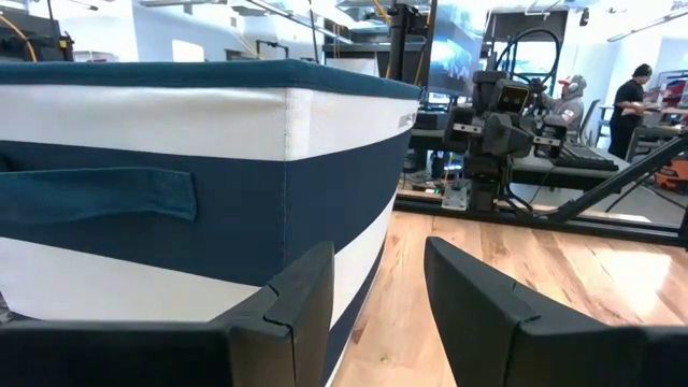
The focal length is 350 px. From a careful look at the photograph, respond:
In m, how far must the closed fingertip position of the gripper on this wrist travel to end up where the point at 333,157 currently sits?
0.08

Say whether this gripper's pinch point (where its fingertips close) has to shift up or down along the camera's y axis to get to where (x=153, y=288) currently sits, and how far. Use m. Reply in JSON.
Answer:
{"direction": "down", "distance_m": 0.033}

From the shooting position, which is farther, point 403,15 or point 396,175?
point 403,15

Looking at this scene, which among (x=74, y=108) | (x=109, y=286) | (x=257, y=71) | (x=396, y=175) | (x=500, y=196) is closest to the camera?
(x=257, y=71)

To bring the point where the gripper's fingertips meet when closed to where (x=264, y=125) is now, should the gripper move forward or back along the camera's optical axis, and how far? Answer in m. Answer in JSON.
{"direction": "forward", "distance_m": 0.037}

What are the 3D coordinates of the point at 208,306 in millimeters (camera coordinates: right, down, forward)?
(-77, 61, 193)

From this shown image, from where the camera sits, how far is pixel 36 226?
20.3 cm

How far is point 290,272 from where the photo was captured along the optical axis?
80mm

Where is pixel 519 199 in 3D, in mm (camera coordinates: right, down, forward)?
(379, 3, 759)

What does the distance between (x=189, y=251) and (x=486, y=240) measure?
1.924 feet

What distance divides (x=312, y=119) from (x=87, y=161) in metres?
0.12

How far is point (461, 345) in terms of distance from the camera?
3.13 inches

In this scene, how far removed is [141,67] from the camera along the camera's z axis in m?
0.15

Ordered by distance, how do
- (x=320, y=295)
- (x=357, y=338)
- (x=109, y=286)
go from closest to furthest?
(x=320, y=295), (x=109, y=286), (x=357, y=338)

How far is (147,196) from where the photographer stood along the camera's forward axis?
0.17m

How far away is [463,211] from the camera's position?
759 millimetres

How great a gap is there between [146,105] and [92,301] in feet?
0.46

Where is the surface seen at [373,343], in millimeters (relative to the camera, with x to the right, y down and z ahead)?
(29, 159, 379)

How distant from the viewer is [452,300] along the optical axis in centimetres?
8.3

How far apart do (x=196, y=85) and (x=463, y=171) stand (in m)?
0.68

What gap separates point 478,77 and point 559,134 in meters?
0.17

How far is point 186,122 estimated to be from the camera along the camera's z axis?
154 millimetres

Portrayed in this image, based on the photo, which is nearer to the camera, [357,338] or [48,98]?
[48,98]

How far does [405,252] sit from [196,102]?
492mm

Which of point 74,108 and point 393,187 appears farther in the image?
point 393,187

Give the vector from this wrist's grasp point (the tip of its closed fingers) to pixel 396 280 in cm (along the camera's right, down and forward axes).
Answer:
(6.1, 10.0, 39.5)

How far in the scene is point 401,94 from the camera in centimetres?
24.2
